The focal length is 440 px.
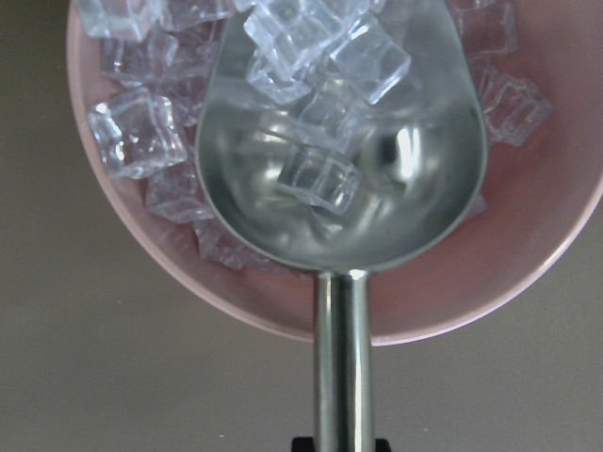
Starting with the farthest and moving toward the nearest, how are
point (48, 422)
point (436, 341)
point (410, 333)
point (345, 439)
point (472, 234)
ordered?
point (436, 341)
point (48, 422)
point (472, 234)
point (410, 333)
point (345, 439)

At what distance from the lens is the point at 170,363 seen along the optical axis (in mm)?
232

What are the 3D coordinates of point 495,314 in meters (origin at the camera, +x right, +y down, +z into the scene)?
(0.116, 0.054, 0.263)

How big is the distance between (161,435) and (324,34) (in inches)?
8.17

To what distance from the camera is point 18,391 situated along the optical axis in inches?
8.61

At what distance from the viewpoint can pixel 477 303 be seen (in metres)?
0.177

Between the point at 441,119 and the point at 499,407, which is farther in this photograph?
the point at 499,407

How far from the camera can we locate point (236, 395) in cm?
23.5

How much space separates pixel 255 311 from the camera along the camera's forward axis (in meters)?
0.163

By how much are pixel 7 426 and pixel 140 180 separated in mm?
154

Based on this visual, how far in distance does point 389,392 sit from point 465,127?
0.166 metres

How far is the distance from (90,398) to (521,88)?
0.844 feet

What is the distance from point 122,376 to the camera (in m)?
0.227

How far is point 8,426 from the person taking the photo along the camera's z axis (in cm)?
21.6

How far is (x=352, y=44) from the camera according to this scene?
5.90 inches

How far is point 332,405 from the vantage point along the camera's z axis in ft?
0.345

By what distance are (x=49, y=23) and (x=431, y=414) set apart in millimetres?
312

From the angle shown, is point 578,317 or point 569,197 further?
point 578,317

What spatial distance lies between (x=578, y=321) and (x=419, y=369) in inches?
4.26

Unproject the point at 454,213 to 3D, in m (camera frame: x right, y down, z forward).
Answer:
(0.048, -0.004, 0.136)

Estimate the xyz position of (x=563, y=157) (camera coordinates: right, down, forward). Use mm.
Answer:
(113, -29, 187)

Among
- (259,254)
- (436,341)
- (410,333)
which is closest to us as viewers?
(259,254)

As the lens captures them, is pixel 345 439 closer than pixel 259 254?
Yes
